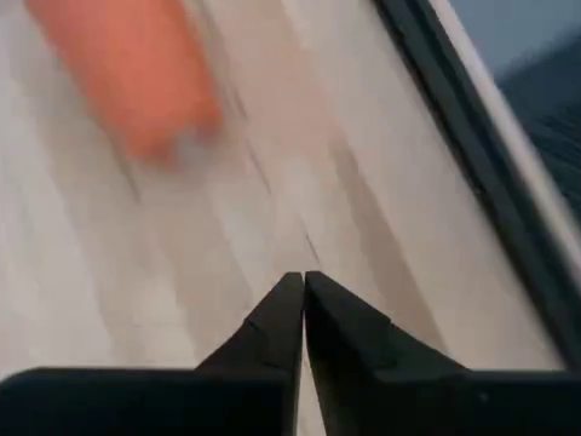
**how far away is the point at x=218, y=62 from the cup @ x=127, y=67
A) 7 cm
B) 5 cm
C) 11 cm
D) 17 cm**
A)

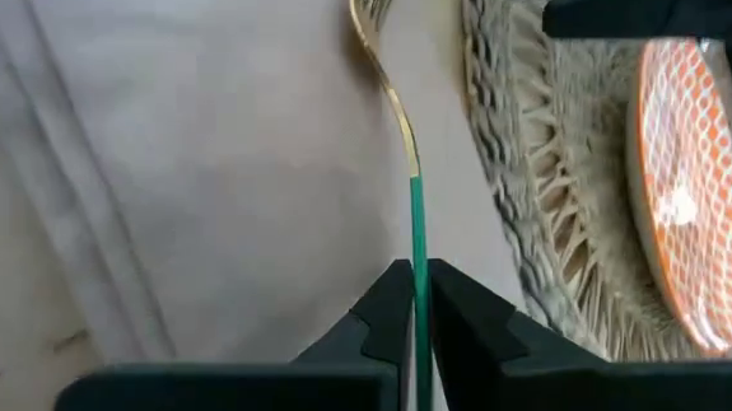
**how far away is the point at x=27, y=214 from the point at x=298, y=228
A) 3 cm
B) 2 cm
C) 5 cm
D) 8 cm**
C)

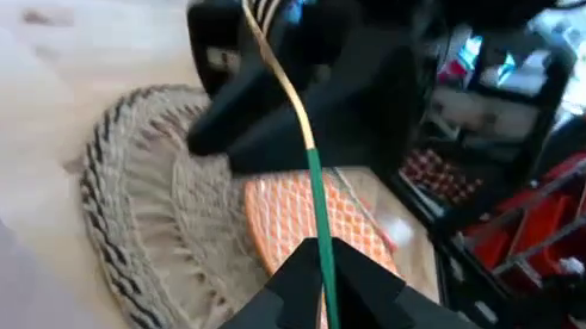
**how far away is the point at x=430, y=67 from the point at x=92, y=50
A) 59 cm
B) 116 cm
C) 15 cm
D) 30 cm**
D)

